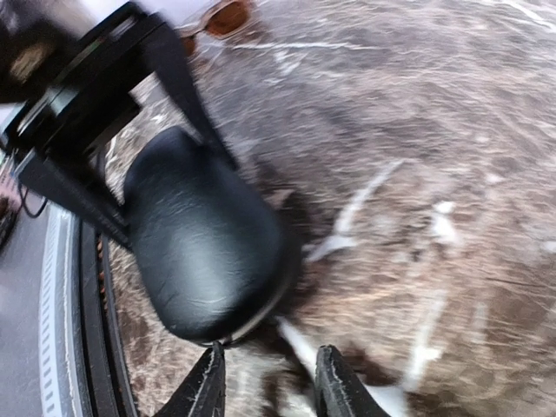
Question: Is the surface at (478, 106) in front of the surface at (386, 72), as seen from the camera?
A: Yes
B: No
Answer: A

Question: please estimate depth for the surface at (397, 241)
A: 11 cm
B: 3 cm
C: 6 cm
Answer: A

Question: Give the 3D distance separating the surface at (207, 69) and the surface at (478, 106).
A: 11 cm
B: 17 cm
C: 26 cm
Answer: C

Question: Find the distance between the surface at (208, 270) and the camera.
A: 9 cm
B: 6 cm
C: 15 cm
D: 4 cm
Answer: A

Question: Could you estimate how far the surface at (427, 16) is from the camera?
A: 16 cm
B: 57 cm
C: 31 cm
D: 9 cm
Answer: A

